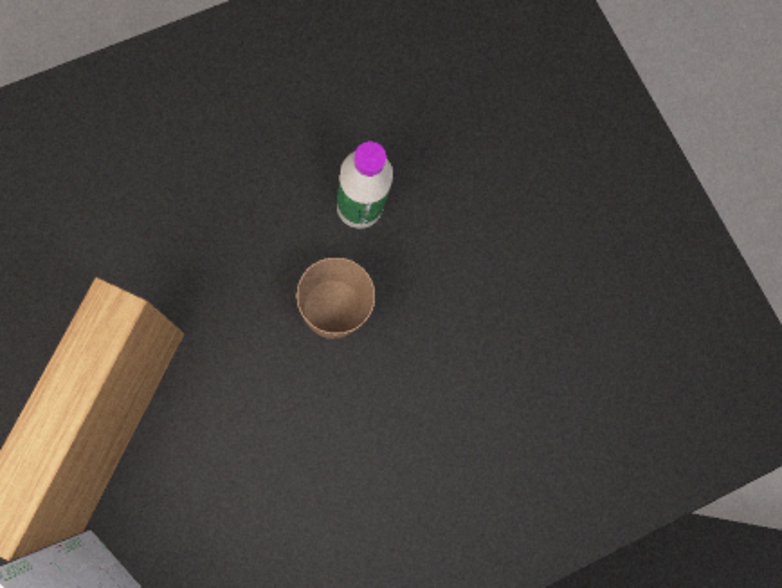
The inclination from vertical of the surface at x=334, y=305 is 90°.
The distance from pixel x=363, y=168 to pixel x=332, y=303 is 16.9 cm.
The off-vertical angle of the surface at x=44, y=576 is 0°.
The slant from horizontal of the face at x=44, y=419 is 0°.
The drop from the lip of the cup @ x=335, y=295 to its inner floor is 7.0 cm.
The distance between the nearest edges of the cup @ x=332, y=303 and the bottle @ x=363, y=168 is 6.0 cm.
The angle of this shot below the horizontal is 76°.
